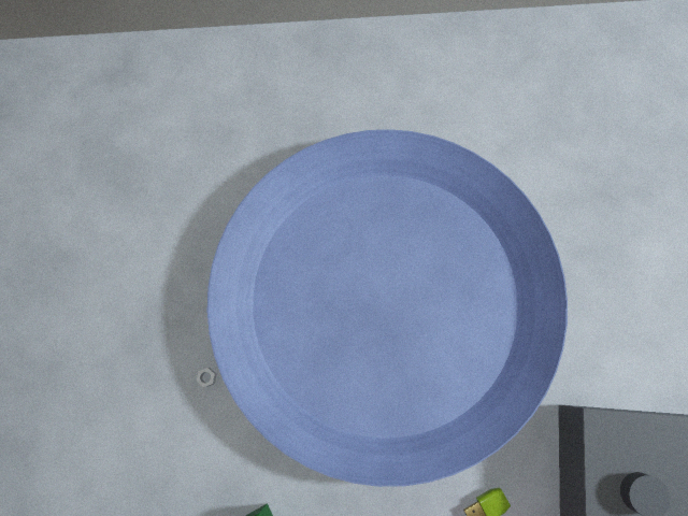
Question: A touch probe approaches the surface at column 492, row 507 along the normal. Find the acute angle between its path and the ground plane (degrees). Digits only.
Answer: 90

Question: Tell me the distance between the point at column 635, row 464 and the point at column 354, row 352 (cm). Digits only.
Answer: 20

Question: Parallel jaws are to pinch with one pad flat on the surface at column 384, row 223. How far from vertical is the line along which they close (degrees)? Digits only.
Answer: 0

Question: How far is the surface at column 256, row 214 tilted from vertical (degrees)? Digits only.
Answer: 49

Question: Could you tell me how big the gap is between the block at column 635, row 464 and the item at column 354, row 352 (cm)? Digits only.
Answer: 2

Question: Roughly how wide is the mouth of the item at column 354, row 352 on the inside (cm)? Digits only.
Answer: 26

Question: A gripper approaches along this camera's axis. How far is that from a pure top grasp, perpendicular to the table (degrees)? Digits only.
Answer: 13

